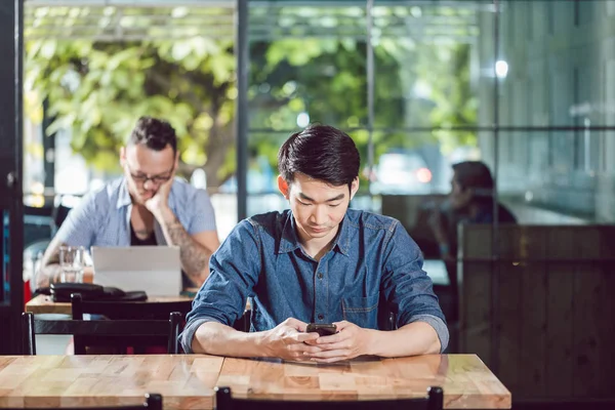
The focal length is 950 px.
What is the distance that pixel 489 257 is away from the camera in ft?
17.2

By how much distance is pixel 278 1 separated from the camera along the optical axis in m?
5.26

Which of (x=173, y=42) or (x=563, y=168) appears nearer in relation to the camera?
(x=563, y=168)

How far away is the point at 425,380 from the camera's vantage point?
2.12 metres

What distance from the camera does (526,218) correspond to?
5.23m

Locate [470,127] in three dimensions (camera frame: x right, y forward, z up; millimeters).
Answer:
(918, 5332, 435)

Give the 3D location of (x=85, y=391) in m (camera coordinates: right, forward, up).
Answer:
(-0.47, 2.03, -0.40)

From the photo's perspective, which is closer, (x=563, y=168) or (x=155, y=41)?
(x=563, y=168)

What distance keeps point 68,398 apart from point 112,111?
8989 millimetres

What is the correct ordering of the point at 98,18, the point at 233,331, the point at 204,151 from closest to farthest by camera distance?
1. the point at 233,331
2. the point at 98,18
3. the point at 204,151

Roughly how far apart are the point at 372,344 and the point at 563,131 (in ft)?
10.7

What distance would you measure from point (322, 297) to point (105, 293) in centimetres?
123

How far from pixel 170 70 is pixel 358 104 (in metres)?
6.45

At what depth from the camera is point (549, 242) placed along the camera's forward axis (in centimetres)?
523

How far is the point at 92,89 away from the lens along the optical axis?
10.7 m

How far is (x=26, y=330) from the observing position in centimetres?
267

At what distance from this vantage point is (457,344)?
5.27 meters

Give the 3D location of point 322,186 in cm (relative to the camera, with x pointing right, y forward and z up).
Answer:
(4, 246, 5)

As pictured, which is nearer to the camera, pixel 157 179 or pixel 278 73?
pixel 157 179

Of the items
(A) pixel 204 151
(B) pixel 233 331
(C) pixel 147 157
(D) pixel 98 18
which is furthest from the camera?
(A) pixel 204 151

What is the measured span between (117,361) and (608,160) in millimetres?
3614

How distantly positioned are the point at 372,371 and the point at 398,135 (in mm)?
3268

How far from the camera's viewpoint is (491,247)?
5.24 meters
